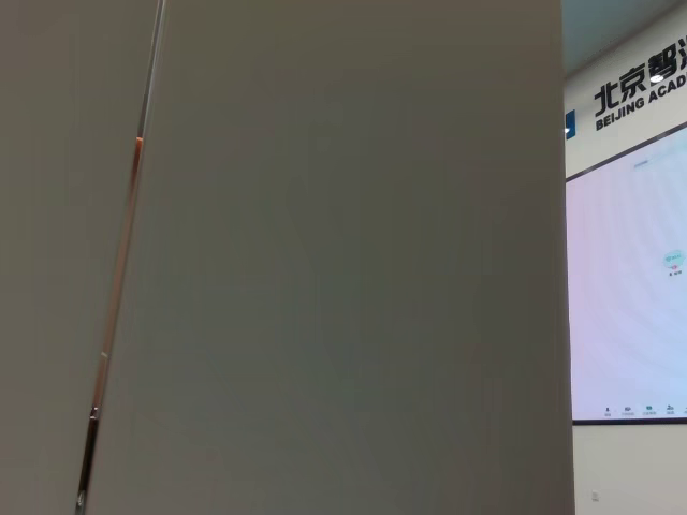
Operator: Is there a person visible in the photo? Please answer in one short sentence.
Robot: No, there is no person visible in the photo.
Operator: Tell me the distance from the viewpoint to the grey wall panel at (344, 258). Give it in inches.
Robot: 20.4 inches
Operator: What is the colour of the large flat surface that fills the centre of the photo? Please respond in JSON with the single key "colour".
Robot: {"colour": "grey"}
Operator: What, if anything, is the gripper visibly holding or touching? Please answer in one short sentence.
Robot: No gripper is visible in the photo, and nothing can be seen being held.
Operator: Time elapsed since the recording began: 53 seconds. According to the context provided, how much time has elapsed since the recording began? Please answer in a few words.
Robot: 53 seconds.
